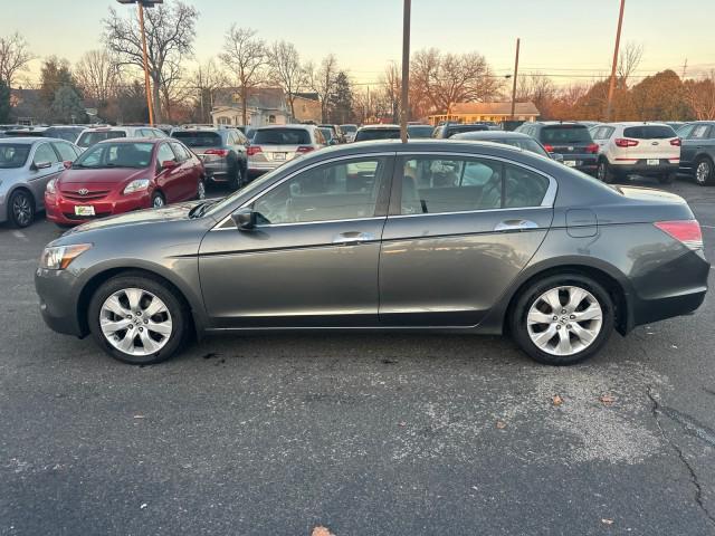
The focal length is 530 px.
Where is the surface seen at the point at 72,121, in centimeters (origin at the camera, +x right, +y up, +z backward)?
(-3056, 1573, -5669)

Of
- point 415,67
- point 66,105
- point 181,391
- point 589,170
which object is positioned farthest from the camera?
point 415,67

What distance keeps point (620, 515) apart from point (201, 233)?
2.98 m

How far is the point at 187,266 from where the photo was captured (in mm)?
3727

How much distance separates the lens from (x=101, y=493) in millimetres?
2549

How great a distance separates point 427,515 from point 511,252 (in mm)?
1903

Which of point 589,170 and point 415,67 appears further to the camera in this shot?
point 415,67

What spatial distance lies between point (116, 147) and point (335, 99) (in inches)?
2862

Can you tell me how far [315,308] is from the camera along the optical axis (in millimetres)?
3781

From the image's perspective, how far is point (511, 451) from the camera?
9.33ft

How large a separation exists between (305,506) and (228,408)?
1062mm

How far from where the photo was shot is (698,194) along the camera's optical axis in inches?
512

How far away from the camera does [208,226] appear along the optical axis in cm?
376

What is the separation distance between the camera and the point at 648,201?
12.6 feet

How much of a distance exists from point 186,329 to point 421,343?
71.6 inches

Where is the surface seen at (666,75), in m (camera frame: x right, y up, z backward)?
(29.71, 18.54, -50.94)

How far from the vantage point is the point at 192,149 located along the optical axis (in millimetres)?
13875

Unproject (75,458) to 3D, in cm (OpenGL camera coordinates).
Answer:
(-150, -102, -282)

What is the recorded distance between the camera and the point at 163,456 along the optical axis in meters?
2.83

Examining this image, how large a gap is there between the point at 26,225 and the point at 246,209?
25.5ft

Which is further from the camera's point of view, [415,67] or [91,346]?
[415,67]

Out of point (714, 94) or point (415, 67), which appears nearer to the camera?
point (714, 94)

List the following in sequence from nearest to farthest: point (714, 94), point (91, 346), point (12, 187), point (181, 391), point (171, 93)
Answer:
1. point (181, 391)
2. point (91, 346)
3. point (12, 187)
4. point (714, 94)
5. point (171, 93)
